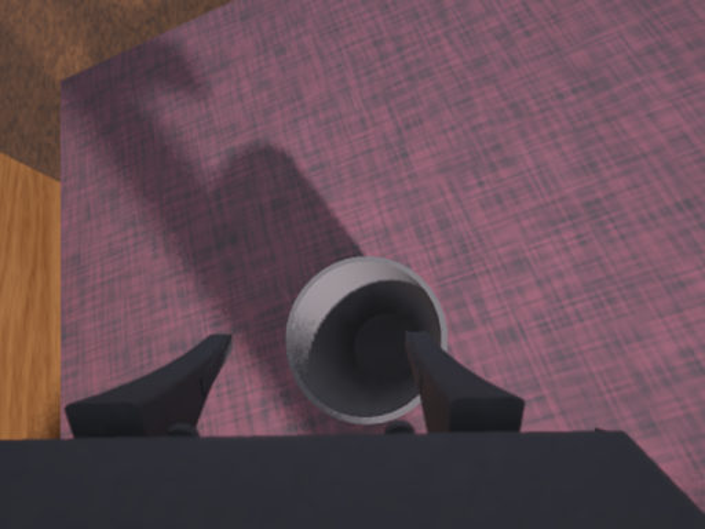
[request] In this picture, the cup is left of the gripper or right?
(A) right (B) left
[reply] (A) right
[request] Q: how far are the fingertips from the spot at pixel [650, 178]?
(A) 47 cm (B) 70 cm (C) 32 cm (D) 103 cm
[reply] (C) 32 cm
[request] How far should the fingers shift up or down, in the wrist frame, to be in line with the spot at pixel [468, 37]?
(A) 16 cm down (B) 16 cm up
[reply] (B) 16 cm up
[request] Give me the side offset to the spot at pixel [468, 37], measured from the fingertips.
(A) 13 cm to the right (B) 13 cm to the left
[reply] (A) 13 cm to the right
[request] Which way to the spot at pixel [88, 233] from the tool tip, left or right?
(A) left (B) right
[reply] (A) left
